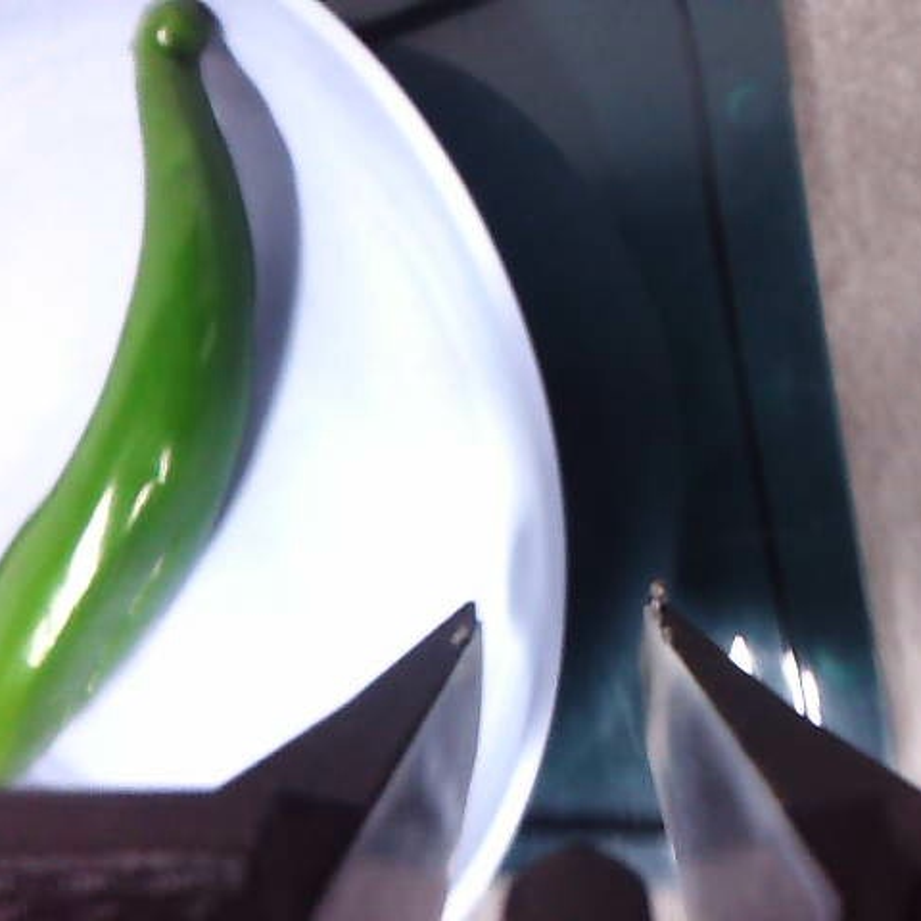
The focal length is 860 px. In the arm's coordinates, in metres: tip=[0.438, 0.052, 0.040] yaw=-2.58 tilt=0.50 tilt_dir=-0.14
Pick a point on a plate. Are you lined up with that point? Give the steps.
Plate: at (398, 497)
Spot straight below the gripper: (563, 624)
Offset right in the image ≈ -0.036 m
Offset up in the image ≈ 0.017 m
Image right, in the arm's axes = (cos(yaw), sin(yaw)) = (cos(-2.58), sin(-2.58)) = (-0.846, -0.533)
Image up, in the arm's axes = (-sin(yaw), cos(yaw)) = (0.533, -0.846)
Move = offset right × image right + offset up × image up = -0.036 × (-0.846, -0.533) + 0.017 × (0.533, -0.846) = (0.040, 0.005) m
Goal = tip + move = (0.438, 0.052) + (0.040, 0.005) = (0.478, 0.057) m
Length of the move = √(0.040² + 0.005²) = 0.040 m
Lined up (within 0.02 m)? 0.040 ≥ 0.02, so no
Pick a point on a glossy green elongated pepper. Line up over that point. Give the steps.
Glossy green elongated pepper: at (119, 528)
Spot straight below the gripper: (563, 624)
Offset right in the image ≈ -0.075 m
Offset up in the image ≈ 0.012 m
Image right, in the arm's axes = (cos(yaw), sin(yaw)) = (cos(-2.58), sin(-2.58)) = (-0.846, -0.533)
Image up, in the arm's axes = (-sin(yaw), cos(yaw)) = (0.533, -0.846)
Move = offset right × image right + offset up × image up = -0.075 × (-0.846, -0.533) + 0.012 × (0.533, -0.846) = (0.070, 0.030) m
Goal = tip + move = (0.438, 0.052) + (0.070, 0.030) = (0.508, 0.082) m
Length of the move = √(0.070² + 0.030²) = 0.076 m
Lined up already (within 0.02 m)? 0.076 ≥ 0.02, so no
